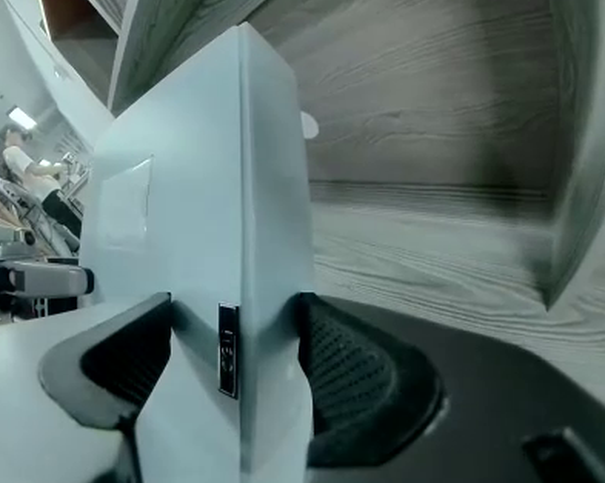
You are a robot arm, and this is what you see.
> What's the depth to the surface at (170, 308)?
approximately 10 centimeters
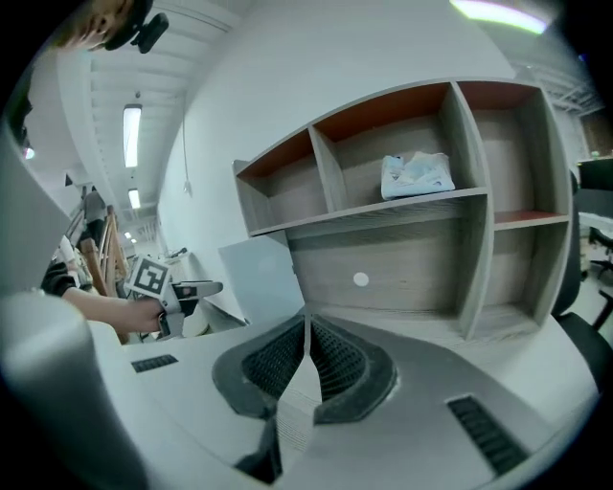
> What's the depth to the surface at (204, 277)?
approximately 139 centimeters
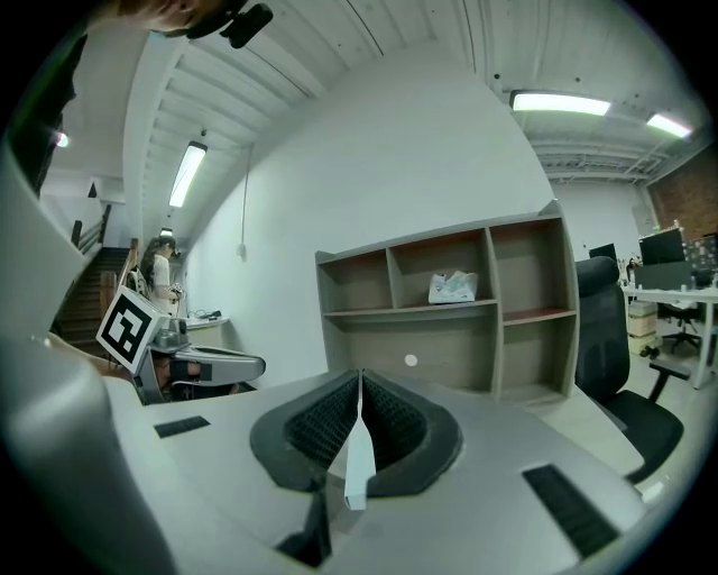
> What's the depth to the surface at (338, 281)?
approximately 80 centimeters
